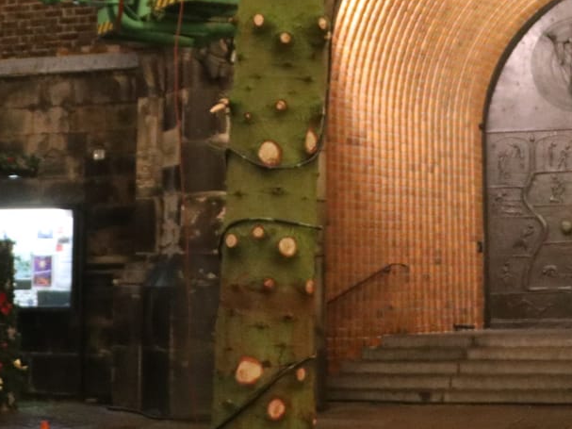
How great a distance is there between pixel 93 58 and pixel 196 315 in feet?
14.7

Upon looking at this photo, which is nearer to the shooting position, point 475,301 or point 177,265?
point 177,265

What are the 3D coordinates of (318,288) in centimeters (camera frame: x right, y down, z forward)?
(34, 75, 1443)

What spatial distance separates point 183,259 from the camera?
1420 cm

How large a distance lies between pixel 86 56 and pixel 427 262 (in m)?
4.82

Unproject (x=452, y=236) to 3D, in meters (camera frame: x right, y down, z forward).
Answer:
(2.04, 0.26, 17.24)

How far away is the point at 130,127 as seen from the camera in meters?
16.8

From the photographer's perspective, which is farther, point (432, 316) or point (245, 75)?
point (432, 316)

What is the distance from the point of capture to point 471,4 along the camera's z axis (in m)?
16.9

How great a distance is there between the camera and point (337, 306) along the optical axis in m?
15.5

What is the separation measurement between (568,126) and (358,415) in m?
5.82

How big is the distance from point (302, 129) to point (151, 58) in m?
8.51

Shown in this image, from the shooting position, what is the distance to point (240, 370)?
6.67 meters

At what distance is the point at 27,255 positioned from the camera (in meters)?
16.8

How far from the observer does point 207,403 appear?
13.7 meters

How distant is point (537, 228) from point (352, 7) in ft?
14.6

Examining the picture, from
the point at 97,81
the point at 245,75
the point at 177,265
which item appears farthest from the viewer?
the point at 97,81

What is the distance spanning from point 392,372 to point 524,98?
15.8ft

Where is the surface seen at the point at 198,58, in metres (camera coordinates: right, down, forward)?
(-0.87, -1.55, 14.01)

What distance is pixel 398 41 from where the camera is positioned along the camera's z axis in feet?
52.9

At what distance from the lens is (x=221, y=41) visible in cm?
1387

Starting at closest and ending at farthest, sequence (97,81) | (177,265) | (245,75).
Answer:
1. (245,75)
2. (177,265)
3. (97,81)
